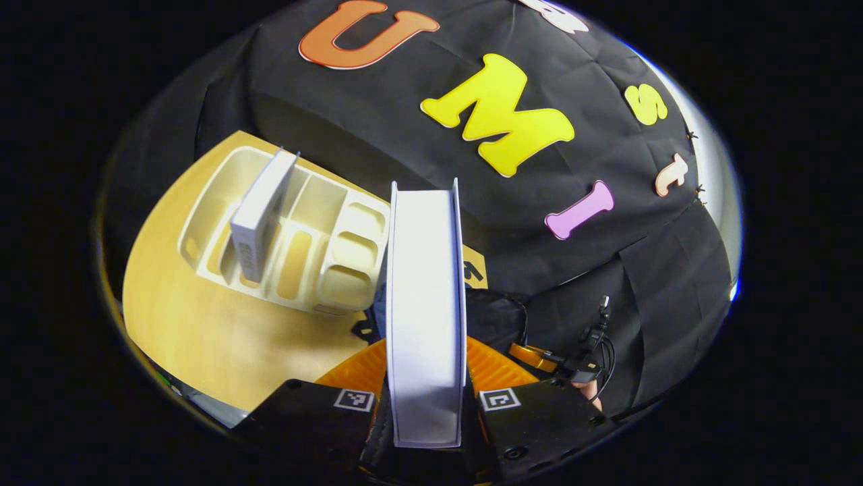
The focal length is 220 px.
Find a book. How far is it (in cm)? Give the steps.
Pixel: (425, 303)
Endpoints: (385, 315), (464, 315)
Size in the image = 464 - 385 = 79 px
True size ≈ 4.0 cm
Distance from the camera = focal length · true size / size in the image = 220 · 4.0 / 79 = 11.1 cm
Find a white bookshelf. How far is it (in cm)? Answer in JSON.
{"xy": [336, 259], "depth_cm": 34.0}
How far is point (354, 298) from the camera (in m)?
0.34
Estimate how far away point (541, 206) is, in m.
0.66
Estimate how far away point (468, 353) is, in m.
0.11
